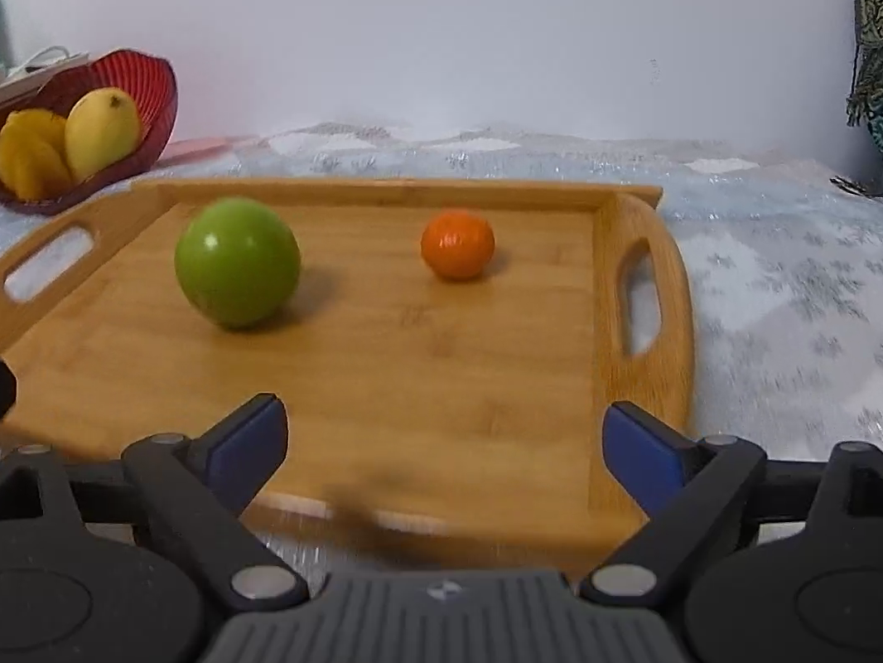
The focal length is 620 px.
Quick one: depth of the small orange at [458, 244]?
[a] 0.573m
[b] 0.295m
b
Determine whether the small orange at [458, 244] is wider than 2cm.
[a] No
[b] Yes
b
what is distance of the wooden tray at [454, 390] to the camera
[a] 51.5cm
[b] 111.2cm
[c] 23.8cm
c
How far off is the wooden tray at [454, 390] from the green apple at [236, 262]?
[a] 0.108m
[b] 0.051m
a
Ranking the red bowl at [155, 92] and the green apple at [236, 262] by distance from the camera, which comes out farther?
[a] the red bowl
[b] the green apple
a
